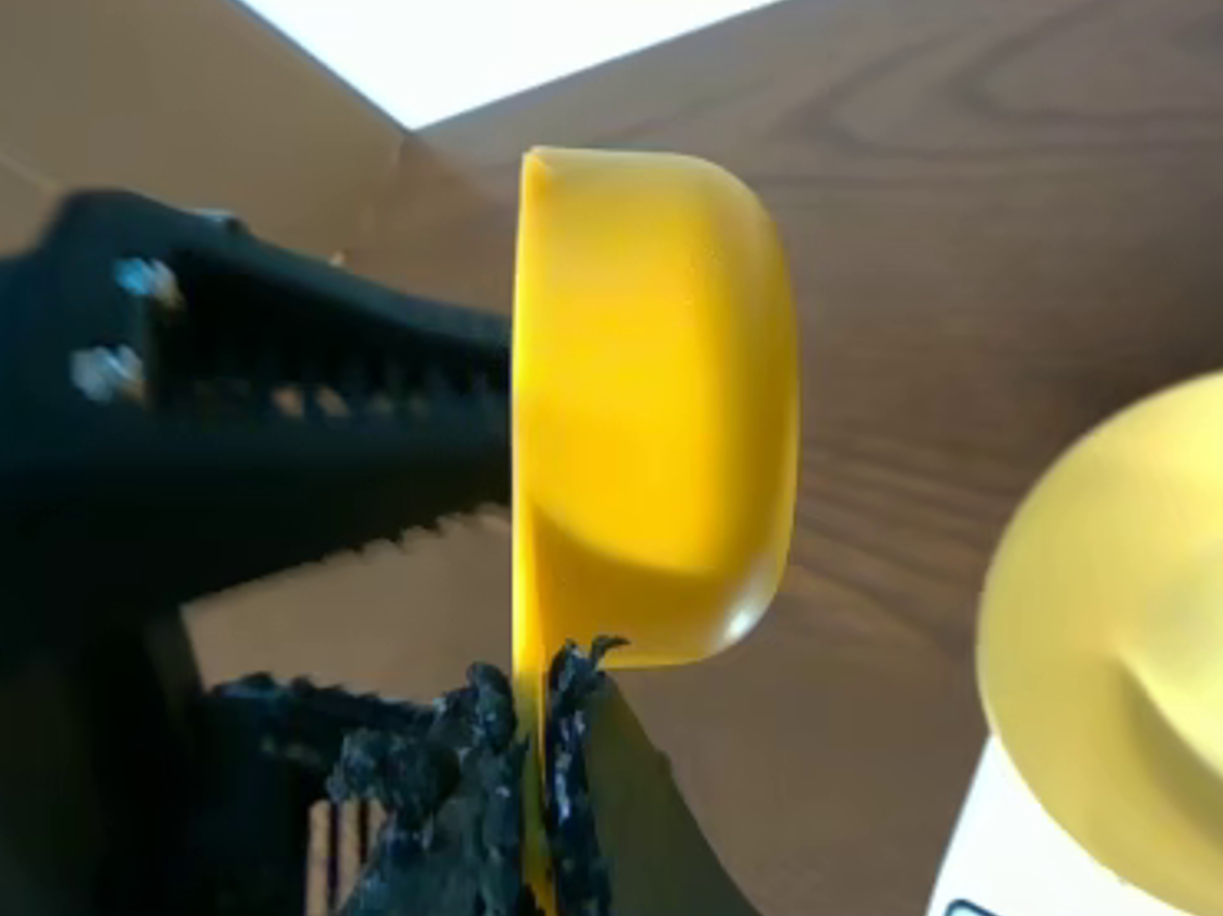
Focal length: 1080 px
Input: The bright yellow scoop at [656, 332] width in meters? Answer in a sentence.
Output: I'd estimate 0.028m.
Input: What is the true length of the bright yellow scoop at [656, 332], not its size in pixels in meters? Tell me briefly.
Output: Estimated 0.051m.
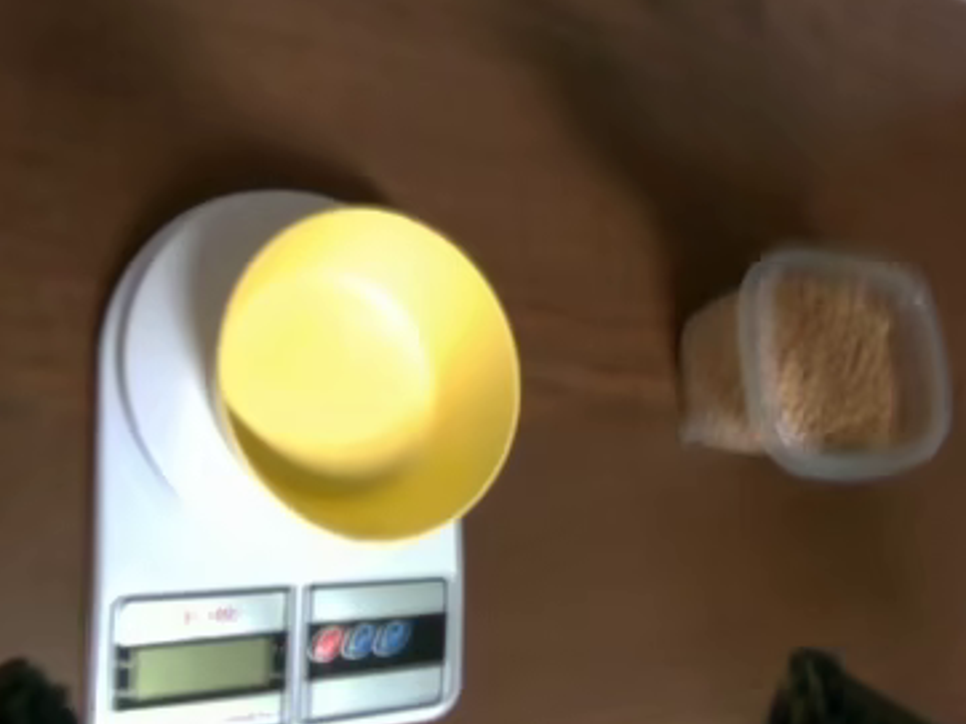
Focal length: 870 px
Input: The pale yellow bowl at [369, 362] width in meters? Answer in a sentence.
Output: I'd estimate 0.114m.
